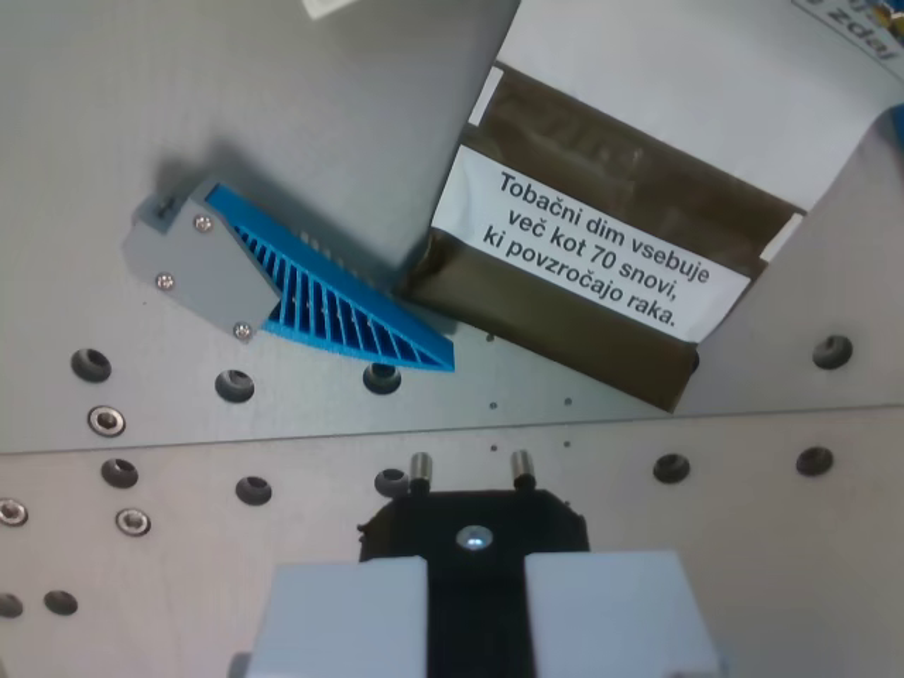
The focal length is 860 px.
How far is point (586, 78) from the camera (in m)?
0.340
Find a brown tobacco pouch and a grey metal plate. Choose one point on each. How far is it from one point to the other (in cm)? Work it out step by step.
Brown tobacco pouch: at (595, 246), depth: about 36.9 cm
Grey metal plate: at (331, 119), depth: about 35.6 cm
Gap in the image plane: about 12.2 cm
Depth gap = 36.9 - 35.6 = 1.3 cm
Distance = sqrt(gap in the image plane^2 + depth gap^2) = sqrt(12.2^2 + 1.3^2) = 12.3 cm
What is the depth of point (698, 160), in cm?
35.5
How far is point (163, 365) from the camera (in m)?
0.406
